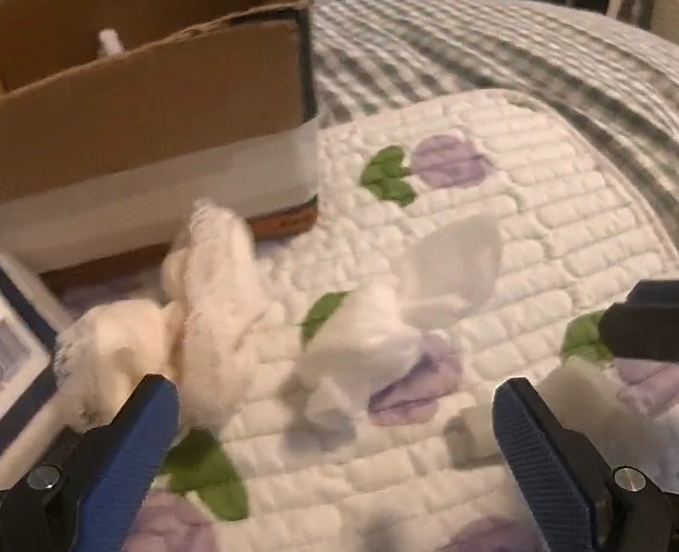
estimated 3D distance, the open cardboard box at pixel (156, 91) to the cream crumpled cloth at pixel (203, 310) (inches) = 2.9
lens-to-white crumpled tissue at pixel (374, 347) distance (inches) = 5.8
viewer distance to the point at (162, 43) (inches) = 4.9
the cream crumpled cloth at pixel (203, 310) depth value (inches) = 5.2
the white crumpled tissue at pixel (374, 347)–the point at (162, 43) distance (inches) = 4.6
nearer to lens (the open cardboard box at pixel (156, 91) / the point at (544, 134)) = open cardboard box at pixel (156, 91)
